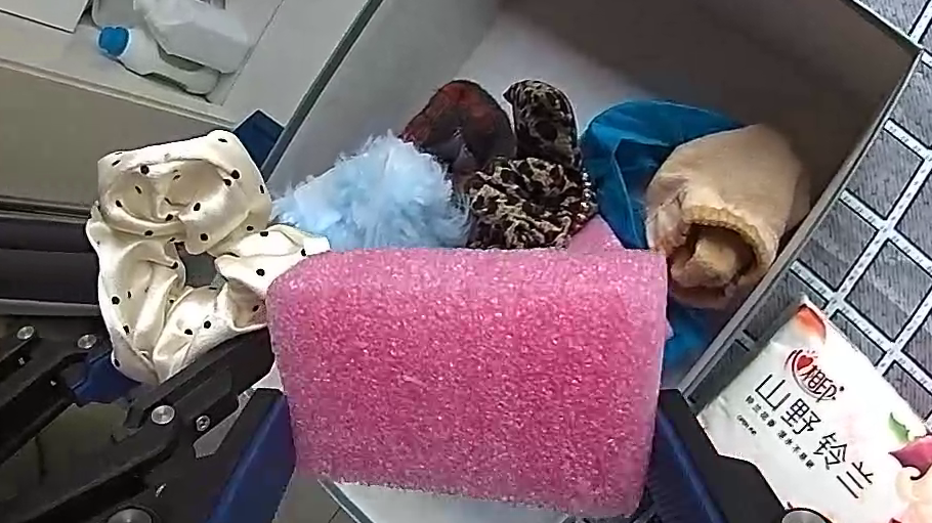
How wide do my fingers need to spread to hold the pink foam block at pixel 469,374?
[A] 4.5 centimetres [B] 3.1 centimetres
A
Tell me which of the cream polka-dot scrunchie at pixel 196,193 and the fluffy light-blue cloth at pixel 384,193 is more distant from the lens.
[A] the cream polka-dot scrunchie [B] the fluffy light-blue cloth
B
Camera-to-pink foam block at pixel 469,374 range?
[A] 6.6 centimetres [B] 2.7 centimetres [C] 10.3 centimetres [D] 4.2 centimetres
C
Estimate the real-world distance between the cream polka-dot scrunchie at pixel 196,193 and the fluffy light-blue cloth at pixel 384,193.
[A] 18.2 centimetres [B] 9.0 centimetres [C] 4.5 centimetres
B
